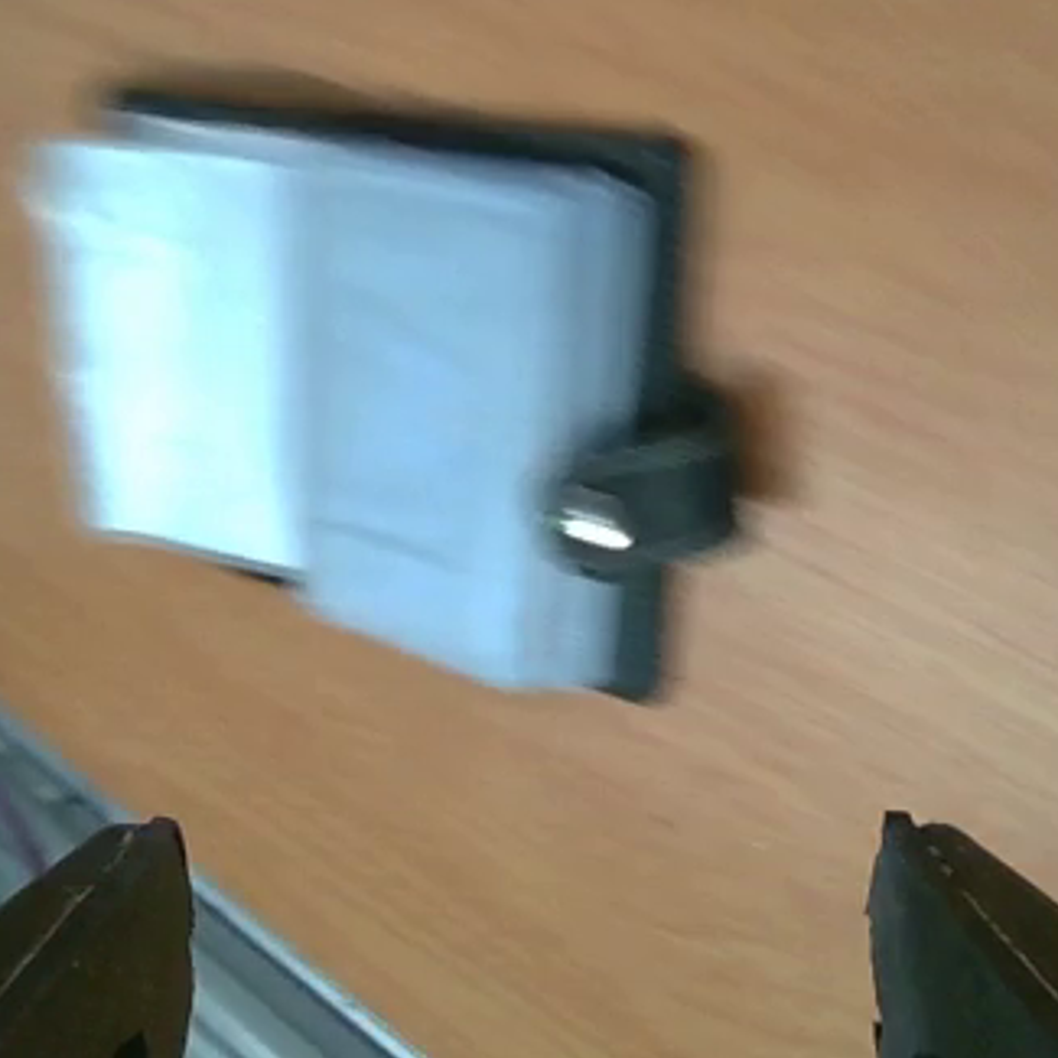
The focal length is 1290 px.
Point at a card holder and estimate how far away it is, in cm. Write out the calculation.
Location: (372, 398)
Endpoints: (360, 630), (417, 109)
Size in the image = √((417 − 360)² + (630 − 109)²) = 524 px
Real size ≈ 10.6 cm
Depth = focal length × real size / size in the image = 1290 × 10.6 / 524 = 26.1 cm
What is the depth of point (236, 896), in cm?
35.3
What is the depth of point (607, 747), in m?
0.26
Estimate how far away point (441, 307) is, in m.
0.24
